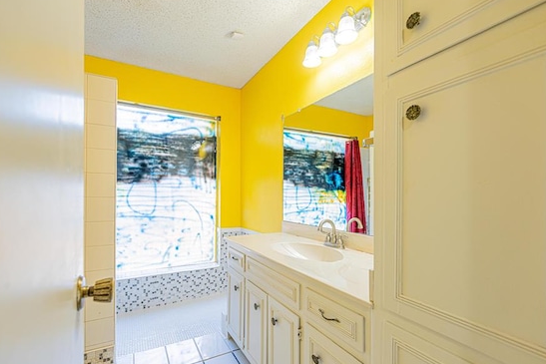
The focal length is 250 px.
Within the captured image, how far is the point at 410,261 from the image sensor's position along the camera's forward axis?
0.72 metres

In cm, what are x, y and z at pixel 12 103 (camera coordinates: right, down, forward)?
(-28, -8, 26)

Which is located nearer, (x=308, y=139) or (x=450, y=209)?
(x=450, y=209)

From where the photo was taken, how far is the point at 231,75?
2.84 meters

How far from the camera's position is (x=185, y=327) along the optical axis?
83.9 inches

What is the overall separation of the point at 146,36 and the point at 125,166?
4.00ft

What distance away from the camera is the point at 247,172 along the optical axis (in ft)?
9.73

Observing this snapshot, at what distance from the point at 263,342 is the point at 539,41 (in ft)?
5.24

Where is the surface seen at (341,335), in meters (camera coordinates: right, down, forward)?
(0.25, 0.57, 0.92)

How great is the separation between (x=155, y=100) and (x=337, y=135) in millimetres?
2006

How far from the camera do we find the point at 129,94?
2.56m

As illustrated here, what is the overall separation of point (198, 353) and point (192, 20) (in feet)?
8.30

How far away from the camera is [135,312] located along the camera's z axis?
2.38 meters

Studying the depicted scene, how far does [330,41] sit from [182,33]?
1.26m

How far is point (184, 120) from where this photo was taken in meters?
2.88

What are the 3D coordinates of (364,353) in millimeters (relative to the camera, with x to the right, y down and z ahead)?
(307, 579, 835)

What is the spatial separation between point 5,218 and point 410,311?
869 millimetres

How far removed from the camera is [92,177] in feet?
5.16

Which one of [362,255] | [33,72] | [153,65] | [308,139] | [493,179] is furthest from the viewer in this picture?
[153,65]

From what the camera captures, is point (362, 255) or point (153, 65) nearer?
point (362, 255)

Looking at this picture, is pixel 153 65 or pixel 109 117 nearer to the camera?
pixel 109 117

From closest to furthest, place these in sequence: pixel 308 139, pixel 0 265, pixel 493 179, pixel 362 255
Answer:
1. pixel 0 265
2. pixel 493 179
3. pixel 362 255
4. pixel 308 139

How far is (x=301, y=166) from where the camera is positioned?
210cm
